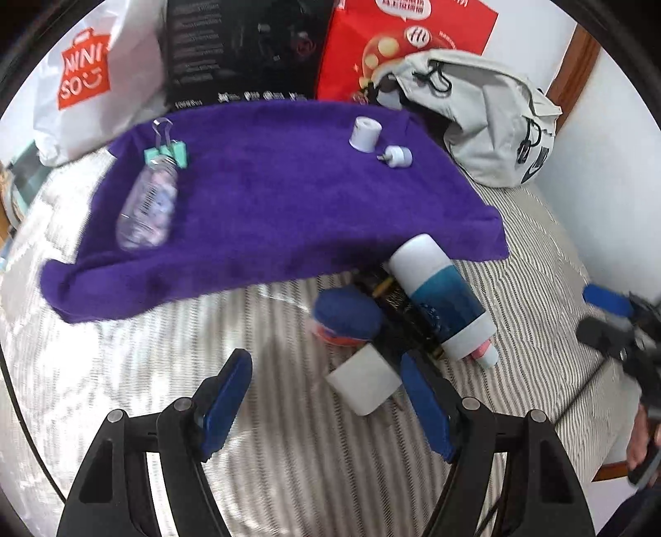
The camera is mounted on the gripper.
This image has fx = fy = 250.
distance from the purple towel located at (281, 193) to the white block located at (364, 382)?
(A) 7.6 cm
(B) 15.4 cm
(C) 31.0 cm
B
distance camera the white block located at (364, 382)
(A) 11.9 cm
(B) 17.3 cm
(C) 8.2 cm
A
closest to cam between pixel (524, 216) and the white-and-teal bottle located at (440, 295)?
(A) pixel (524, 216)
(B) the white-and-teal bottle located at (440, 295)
B
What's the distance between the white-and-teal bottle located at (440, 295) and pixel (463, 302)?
1.5 cm
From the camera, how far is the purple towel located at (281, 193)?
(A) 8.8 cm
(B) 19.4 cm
B
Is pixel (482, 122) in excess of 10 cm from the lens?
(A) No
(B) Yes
B
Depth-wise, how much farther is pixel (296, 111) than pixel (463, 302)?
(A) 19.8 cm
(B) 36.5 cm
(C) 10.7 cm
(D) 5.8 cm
C
